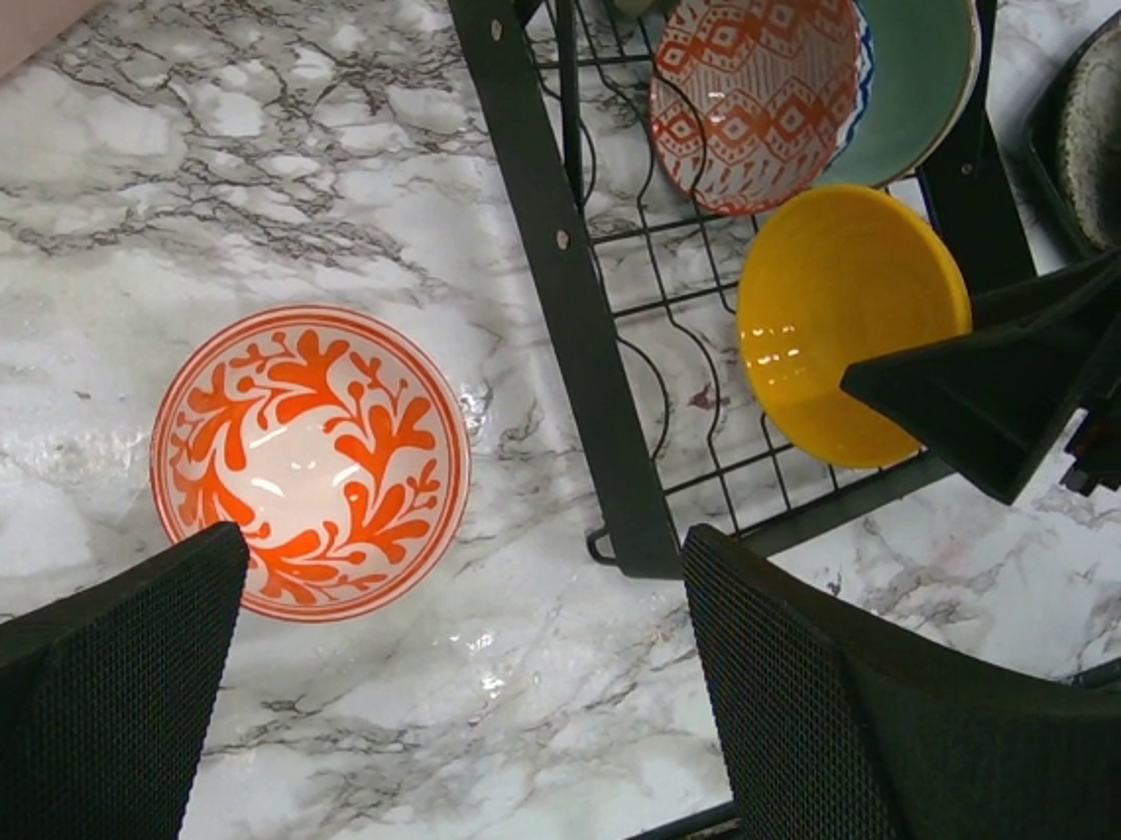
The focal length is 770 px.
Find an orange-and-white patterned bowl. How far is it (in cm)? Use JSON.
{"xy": [311, 461], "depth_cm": 32.1}
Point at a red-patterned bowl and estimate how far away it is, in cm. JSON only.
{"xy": [758, 81], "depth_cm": 39.8}
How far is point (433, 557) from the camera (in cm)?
28.7
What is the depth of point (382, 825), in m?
0.329
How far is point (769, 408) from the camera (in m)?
0.393
